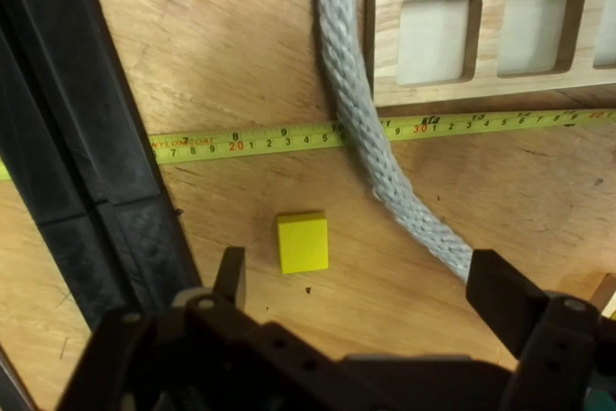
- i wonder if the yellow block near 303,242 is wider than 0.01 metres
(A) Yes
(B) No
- (A) Yes
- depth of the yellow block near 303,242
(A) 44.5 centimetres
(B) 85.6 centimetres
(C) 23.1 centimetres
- (C) 23.1 centimetres
